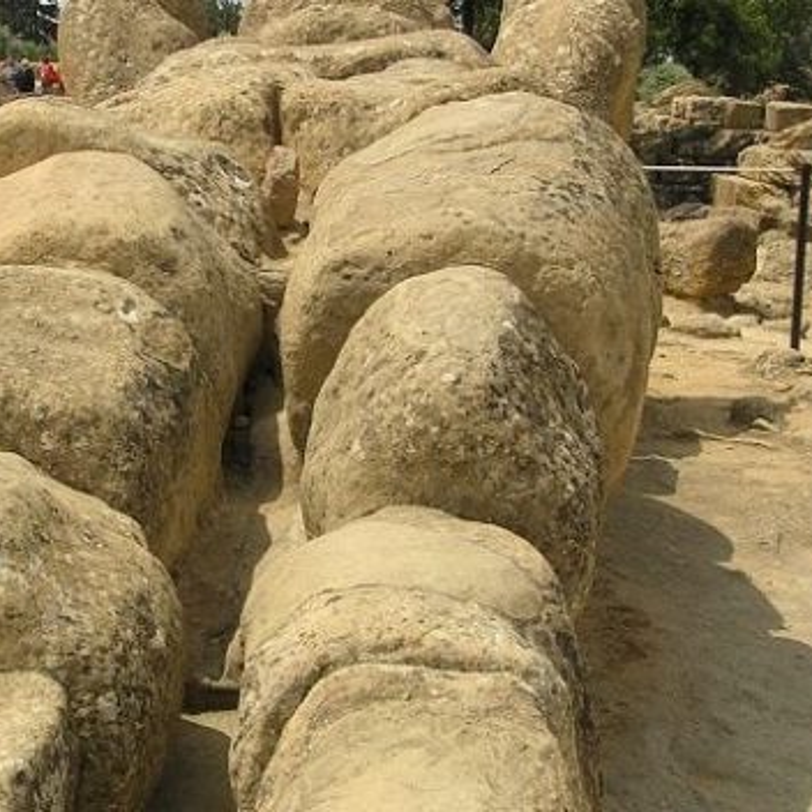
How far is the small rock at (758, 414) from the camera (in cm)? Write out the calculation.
Edge pixels: (728, 410), (788, 410)
True size ≈ 29.3 cm
Apparent size = 788 - 728 = 60 px
Focal length ≈ 1670 px
Distance from the camera = focal length · true size / apparent size = 1670 · 29.3 / 60 = 815.5 cm
